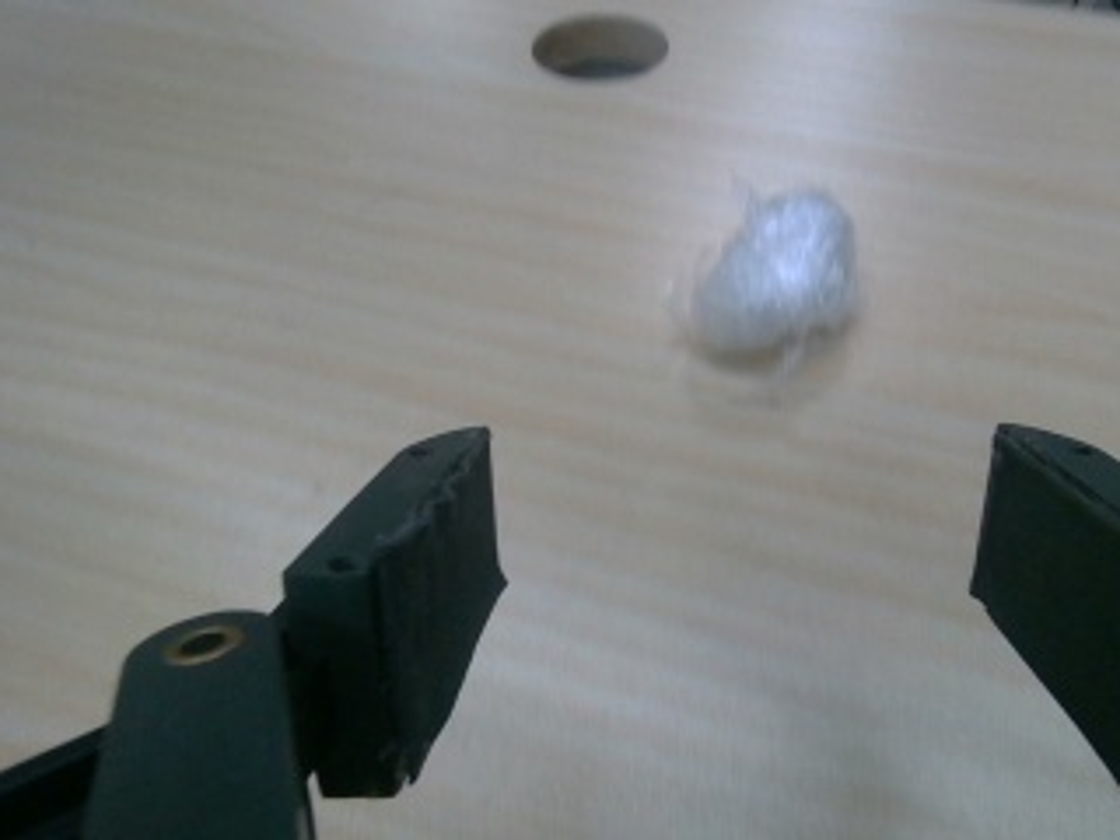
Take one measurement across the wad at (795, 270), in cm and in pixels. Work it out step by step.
Physical span ~ 4.4 cm
Edge pixels: (691, 291), (856, 258)
Apparent span = sqrt((856 - 691)**2 + (291 - 258)**2) = 168 px
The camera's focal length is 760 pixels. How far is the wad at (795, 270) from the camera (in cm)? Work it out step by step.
Distance from the camera = focal length * physical span / apparent span = 760 * 4.4 / 168 = 19.9 cm
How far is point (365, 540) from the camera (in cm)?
7.0
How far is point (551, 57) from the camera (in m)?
0.282
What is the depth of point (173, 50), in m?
0.272
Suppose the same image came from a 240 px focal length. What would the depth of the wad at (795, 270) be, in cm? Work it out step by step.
Distance from the camera = focal length * physical span / apparent span = 240 * 4.4 / 168 = 6.3 cm
